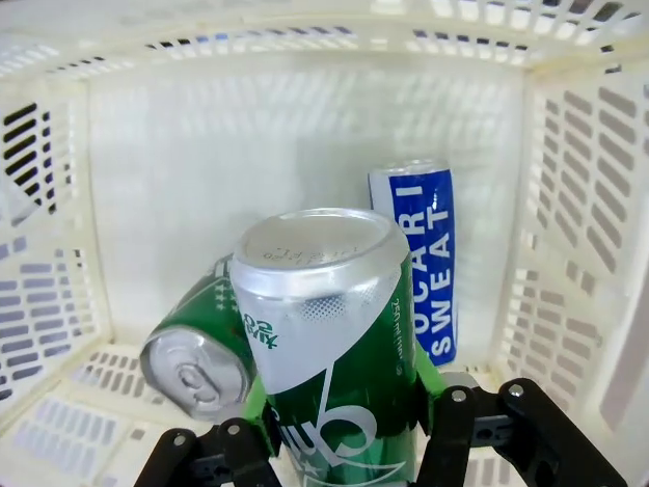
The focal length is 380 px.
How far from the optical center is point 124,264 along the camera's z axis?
0.271 meters

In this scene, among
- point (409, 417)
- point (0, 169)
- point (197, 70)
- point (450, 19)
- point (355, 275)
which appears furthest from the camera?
point (197, 70)

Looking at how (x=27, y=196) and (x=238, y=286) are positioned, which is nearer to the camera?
(x=238, y=286)

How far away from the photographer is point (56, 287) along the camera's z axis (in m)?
0.226

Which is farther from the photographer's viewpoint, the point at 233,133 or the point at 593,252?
the point at 233,133

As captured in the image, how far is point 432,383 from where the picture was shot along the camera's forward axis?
0.108m

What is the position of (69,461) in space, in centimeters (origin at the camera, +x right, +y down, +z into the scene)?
(-15.3, 13.0, 16.1)

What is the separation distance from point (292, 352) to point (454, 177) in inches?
7.37

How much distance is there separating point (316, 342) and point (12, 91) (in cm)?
24.6

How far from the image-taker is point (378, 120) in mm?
231

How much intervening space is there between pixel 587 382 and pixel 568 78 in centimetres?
16.3

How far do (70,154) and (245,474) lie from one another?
0.257 metres

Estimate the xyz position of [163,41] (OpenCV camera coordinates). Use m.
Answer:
(-0.087, -0.111, 0.172)

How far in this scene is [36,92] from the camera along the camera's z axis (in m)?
0.189

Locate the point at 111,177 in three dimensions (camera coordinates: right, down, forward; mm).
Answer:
(-161, -51, 251)

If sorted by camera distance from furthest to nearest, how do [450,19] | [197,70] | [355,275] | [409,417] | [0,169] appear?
[197,70] > [0,169] > [450,19] > [409,417] > [355,275]

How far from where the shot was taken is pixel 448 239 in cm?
20.6

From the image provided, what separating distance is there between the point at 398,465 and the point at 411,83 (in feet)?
0.694

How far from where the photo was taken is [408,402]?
108 mm

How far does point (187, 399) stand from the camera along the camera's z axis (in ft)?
0.503

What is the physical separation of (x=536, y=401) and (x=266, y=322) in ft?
0.257

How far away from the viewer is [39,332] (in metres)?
0.207

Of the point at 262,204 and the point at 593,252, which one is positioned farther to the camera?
the point at 262,204
